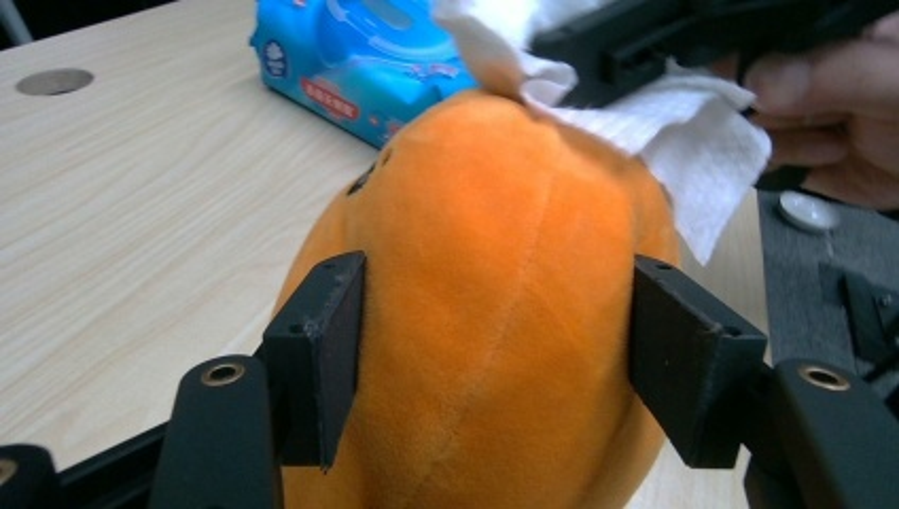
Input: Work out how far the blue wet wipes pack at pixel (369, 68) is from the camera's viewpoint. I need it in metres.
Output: 0.287 m
